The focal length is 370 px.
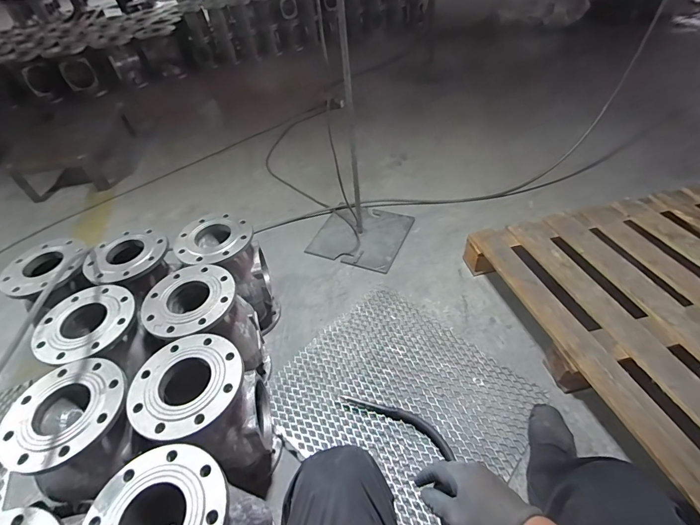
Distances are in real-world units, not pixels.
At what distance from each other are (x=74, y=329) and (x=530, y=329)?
1.283 m

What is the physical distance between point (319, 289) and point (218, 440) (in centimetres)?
69.3

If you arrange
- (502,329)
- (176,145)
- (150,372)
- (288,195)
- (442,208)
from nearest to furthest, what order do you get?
(150,372), (502,329), (442,208), (288,195), (176,145)

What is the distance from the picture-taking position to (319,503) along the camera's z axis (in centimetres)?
49.3

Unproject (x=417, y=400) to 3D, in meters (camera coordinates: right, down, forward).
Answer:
(0.187, 0.385, 1.023)

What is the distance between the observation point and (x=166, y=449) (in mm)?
633

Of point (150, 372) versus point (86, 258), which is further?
point (86, 258)

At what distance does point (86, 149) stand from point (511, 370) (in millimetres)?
2349

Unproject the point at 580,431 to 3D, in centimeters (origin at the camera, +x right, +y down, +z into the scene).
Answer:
(59.1, 43.3, 94.2)

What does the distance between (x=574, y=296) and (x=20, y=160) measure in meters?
2.531

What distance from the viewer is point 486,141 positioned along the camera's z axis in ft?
6.349

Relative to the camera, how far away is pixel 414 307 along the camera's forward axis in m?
1.261

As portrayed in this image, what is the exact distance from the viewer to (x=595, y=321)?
3.380ft

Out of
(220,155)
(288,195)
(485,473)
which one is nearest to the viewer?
(485,473)

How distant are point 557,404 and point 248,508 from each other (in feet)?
2.658

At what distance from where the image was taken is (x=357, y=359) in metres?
1.126

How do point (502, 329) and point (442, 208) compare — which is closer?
point (502, 329)

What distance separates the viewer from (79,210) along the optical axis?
6.388 feet

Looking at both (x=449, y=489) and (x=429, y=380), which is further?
(x=429, y=380)

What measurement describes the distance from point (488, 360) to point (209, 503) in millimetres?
828

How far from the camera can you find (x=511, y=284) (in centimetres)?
114.7

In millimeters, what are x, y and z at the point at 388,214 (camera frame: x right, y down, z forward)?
(171, -213, 1633)

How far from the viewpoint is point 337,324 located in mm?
1210
